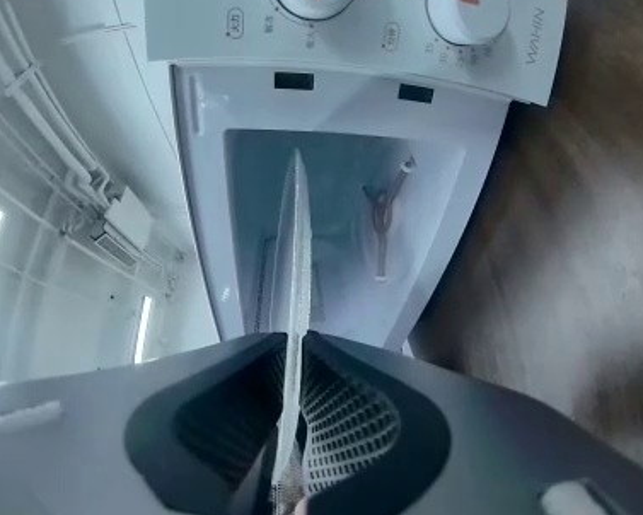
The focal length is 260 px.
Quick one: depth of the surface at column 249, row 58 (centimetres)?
10 centimetres or so.
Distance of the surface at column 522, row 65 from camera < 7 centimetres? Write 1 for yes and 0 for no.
0
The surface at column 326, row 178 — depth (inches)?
18 inches.
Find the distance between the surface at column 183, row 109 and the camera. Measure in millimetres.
Estimated at 132 millimetres.
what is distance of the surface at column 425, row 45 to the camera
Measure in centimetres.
I'd estimate 10 centimetres.
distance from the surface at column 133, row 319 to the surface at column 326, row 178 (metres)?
They're about 4.44 metres apart.
